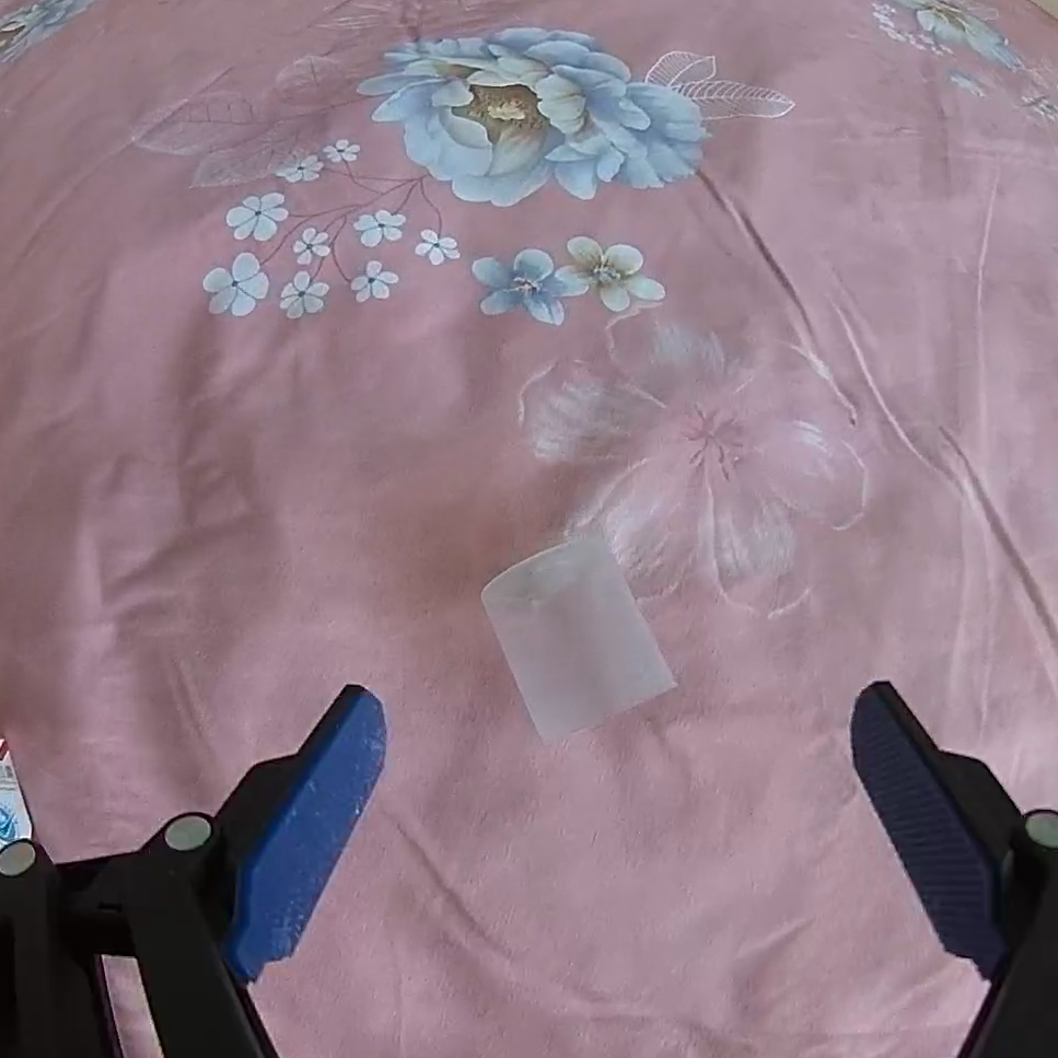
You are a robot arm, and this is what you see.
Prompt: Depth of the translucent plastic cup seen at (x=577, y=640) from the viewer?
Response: 24.0cm.

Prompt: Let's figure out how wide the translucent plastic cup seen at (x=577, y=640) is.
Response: 5.3cm.

